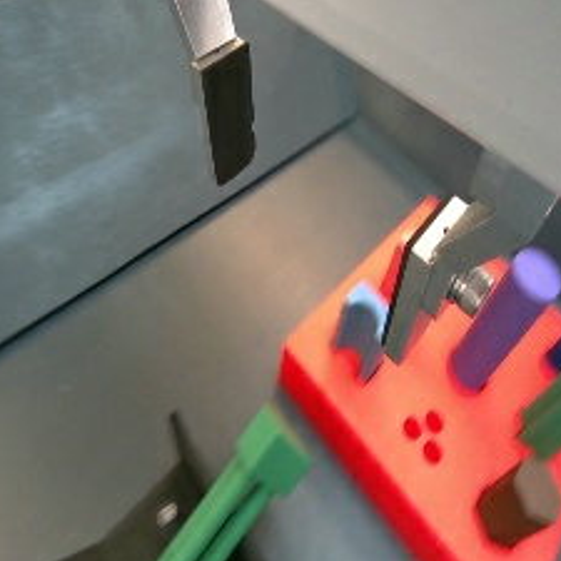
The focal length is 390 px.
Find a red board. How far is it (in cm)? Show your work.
Pixel: (422, 447)
Opposite edges: (371, 497), (544, 362)
Size in the image = √((544 − 371)² + (497 − 362)²) = 219 px
Actual size ≈ 19.0 cm
Depth = focal length × actual size ÷ size in the image = 390 × 19.0 ÷ 219 = 33.8 cm
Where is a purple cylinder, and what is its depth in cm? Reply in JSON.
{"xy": [532, 280], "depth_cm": 26.1}
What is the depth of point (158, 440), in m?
0.334
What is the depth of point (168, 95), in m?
0.423
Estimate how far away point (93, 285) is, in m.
0.394
